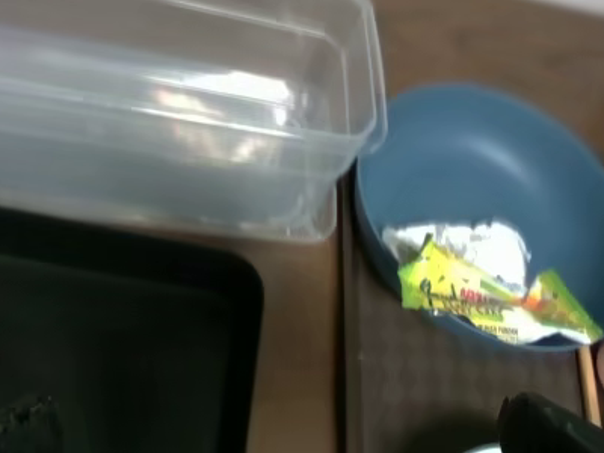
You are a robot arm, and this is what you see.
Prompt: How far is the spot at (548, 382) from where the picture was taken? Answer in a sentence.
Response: The image puts the spot at (548, 382) at a depth of 12.7 inches.

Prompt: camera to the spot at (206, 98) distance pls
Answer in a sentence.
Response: In camera coordinates, the spot at (206, 98) has a depth of 14.1 inches.

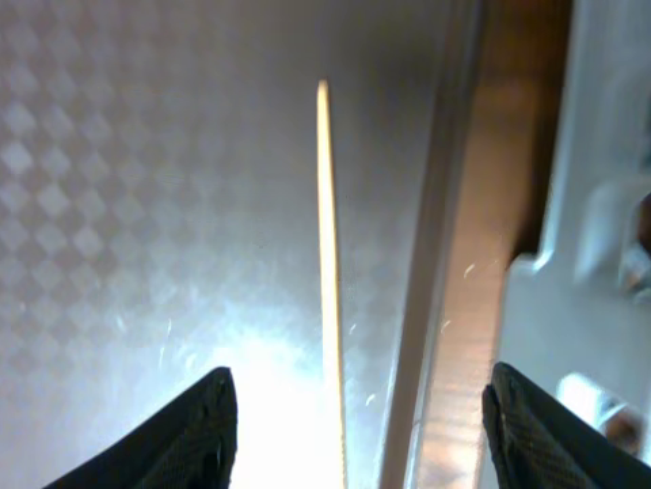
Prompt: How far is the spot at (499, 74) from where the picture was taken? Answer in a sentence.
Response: The image puts the spot at (499, 74) at a depth of 8.1 inches.

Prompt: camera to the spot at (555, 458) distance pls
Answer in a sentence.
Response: In camera coordinates, the spot at (555, 458) has a depth of 2.5 inches.

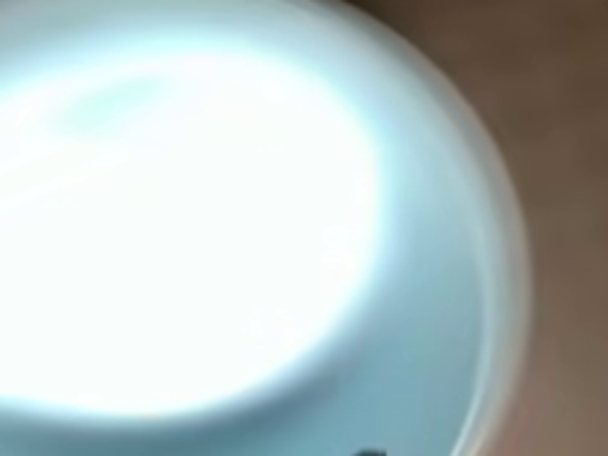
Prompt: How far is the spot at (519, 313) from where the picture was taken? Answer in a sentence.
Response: The image puts the spot at (519, 313) at a depth of 8.2 inches.

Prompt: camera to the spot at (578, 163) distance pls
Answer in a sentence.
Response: In camera coordinates, the spot at (578, 163) has a depth of 8.0 inches.

